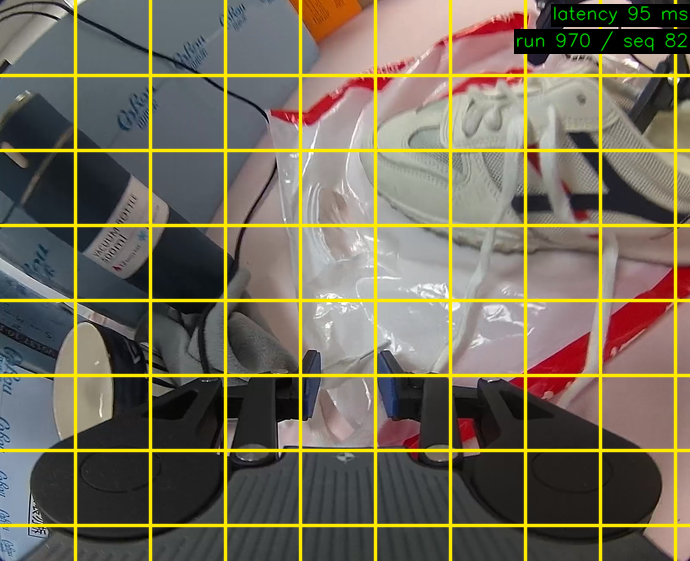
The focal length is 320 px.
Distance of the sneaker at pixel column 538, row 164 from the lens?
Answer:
That's 11.3 cm.
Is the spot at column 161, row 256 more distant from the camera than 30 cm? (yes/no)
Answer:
no
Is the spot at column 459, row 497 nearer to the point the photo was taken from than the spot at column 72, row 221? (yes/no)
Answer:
yes
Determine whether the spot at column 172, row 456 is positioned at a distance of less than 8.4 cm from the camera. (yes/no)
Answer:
yes
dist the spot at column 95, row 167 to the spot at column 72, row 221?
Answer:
The distance is about 3.6 cm.
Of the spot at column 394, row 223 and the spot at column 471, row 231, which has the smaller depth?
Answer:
That's the spot at column 471, row 231.
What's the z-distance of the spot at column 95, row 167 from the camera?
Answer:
It's about 14.8 cm away.
